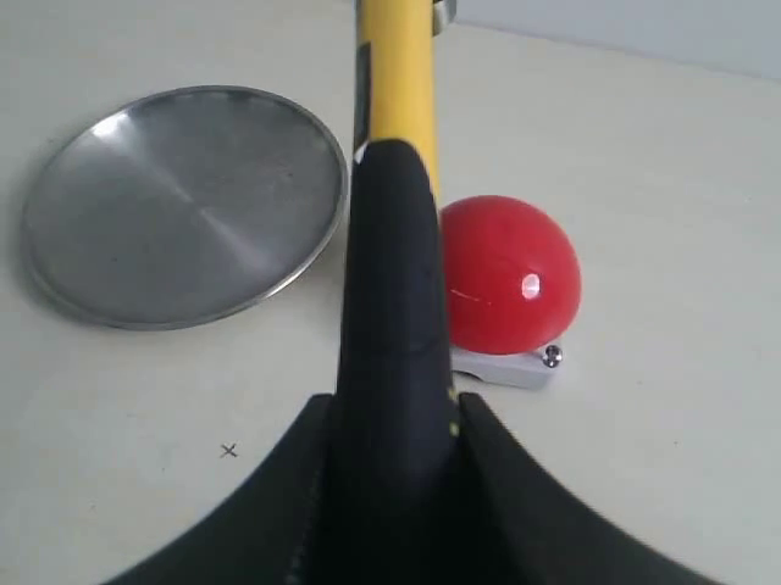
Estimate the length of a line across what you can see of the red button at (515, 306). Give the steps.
True size ≈ 9.7 cm
Edge pixels: (506, 197), (522, 387)
Size in pixels = √((522 − 506)² + (387 − 197)²) = 191 px
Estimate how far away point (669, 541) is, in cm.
27.0
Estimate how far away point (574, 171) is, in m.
0.402
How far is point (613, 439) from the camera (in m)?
0.297
